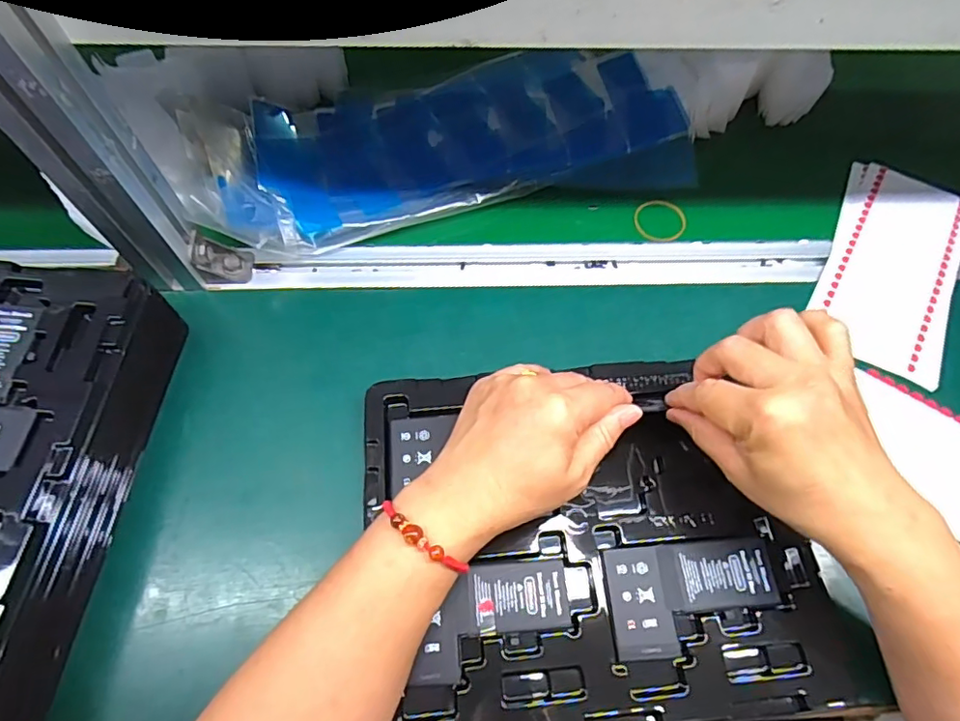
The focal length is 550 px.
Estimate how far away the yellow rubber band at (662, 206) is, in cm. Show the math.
Opposite edges: (632, 221), (687, 221)
Real span: about 4.8 cm
Span in the image = 687 - 632 = 55 px
Distance from the camera = focal length * real span / span in the image = 550 * 4.8 / 55 = 48.0 cm
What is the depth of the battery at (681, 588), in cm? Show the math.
Opposite edges: (609, 608), (780, 593)
Real span: about 10.4 cm
Span in the image = sqrt((780 - 609)^2 + (608 - 593)^2) = 172 px
Distance from the camera = focal length * real span / span in the image = 550 * 10.4 / 172 = 33.3 cm
